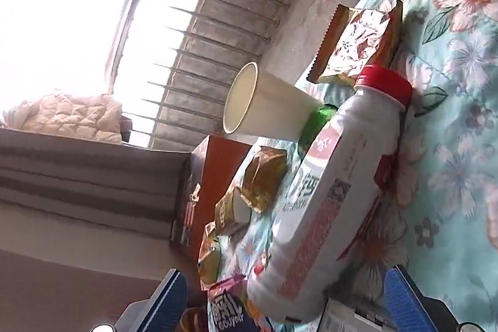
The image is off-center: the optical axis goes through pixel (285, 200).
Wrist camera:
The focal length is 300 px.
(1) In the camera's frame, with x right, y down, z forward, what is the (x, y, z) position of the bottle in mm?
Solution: (33, -6, 185)
